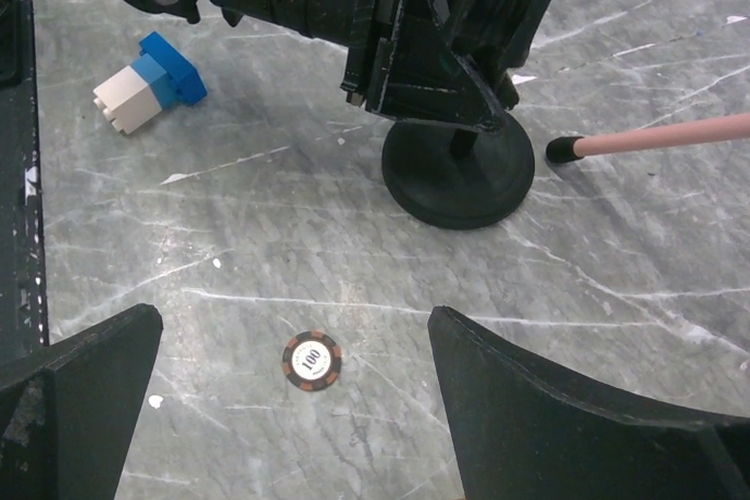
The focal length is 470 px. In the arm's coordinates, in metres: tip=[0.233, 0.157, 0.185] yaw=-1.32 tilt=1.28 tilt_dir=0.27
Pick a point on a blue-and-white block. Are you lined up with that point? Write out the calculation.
Blue-and-white block: pixel (157, 82)
Going straight down, the gripper lands at: (324, 393)
Gap right in the image ≈ -0.136 m
Gap up in the image ≈ 0.252 m
Image right, in the arm's axes = (cos(yaw), sin(yaw)) = (cos(-1.32), sin(-1.32)) = (0.248, -0.969)
Image up, in the arm's axes = (-sin(yaw), cos(yaw)) = (0.969, 0.248)
Move = gap right × image right + gap up × image up = -0.136 × (0.248, -0.969) + 0.252 × (0.969, 0.248) = (0.210, 0.194) m
Goal = tip + move = (0.233, 0.157) + (0.210, 0.194) = (0.443, 0.351) m
Distance to move = √(0.210² + 0.194²) = 0.286 m
Lined up (within 0.02 m)? 0.286 ≥ 0.02, so no
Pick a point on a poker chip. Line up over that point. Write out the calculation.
Poker chip: pixel (311, 361)
Going straight down, the gripper lands at: (324, 393)
Gap right in the image ≈ -0.008 m
Gap up in the image ≈ 0.021 m
Image right, in the arm's axes = (cos(yaw), sin(yaw)) = (cos(-1.32), sin(-1.32)) = (0.248, -0.969)
Image up, in the arm's axes = (-sin(yaw), cos(yaw)) = (0.969, 0.248)
Move = gap right × image right + gap up × image up = -0.008 × (0.248, -0.969) + 0.021 × (0.969, 0.248) = (0.018, 0.013) m
Goal = tip + move = (0.233, 0.157) + (0.018, 0.013) = (0.251, 0.170) m
Distance to move = √(0.018² + 0.013²) = 0.022 m
Lined up before moving (within 0.02 m)? 0.022 ≥ 0.02, so no
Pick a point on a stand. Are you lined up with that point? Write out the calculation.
Stand: pixel (458, 173)
Going straight down, the gripper lands at: (324, 393)
Gap right in the image ≈ 0.102 m
Gap up in the image ≈ 0.153 m
Image right, in the arm's axes = (cos(yaw), sin(yaw)) = (cos(-1.32), sin(-1.32)) = (0.248, -0.969)
Image up, in the arm's axes = (-sin(yaw), cos(yaw)) = (0.969, 0.248)
Move = gap right × image right + gap up × image up = 0.102 × (0.248, -0.969) + 0.153 × (0.969, 0.248) = (0.174, -0.061) m
Goal = tip + move = (0.233, 0.157) + (0.174, -0.061) = (0.407, 0.096) m
Distance to move = √(0.174² + (-0.061)²) = 0.184 m
Lined up (within 0.02 m)? 0.184 ≥ 0.02, so no
